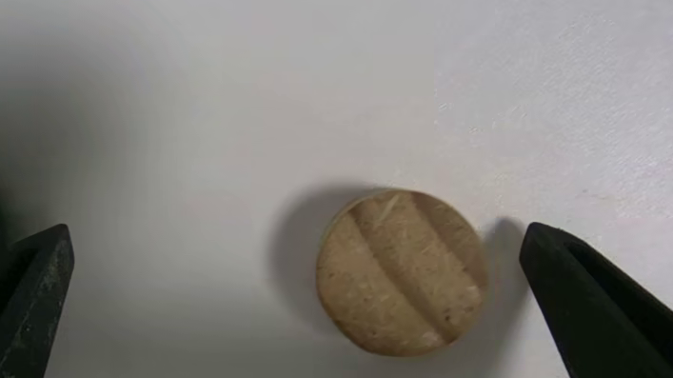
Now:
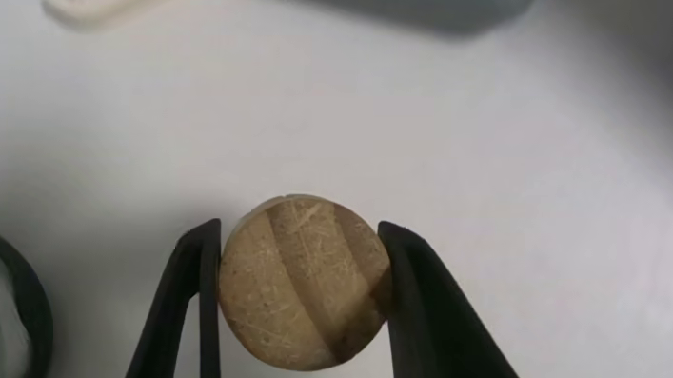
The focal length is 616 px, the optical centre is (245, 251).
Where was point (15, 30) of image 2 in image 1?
out of view
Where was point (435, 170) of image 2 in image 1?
[569, 35]
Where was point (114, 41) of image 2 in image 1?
out of view
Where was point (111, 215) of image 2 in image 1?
[98, 89]
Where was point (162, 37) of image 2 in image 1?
out of view
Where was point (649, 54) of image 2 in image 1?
out of view
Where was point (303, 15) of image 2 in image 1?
out of view
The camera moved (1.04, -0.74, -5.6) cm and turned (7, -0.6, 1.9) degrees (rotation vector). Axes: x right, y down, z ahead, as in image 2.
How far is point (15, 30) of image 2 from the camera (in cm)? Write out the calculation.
Match in image 1: out of view, so can't triangulate
Estimated depth ~ 21.3 cm
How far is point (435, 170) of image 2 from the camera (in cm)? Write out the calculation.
Match in image 1: (569, 35)
Lens distortion: small
Without the rotation = (569, 35) rotated by (-7, 0.6, -1.9) degrees = (560, 105)
Parallax in x = 560 - 435 = 125 px
Pixels from centre = 560 - 245 = 315 px
Depth = (focal length * move right - pixels from centre * move ahead) / parallax = (616 * 1.04 - 315 * (-5.6)) / 125 = (640.64 - (-1764)) / 125 = 2404.64 / 125 = 19.2 cm
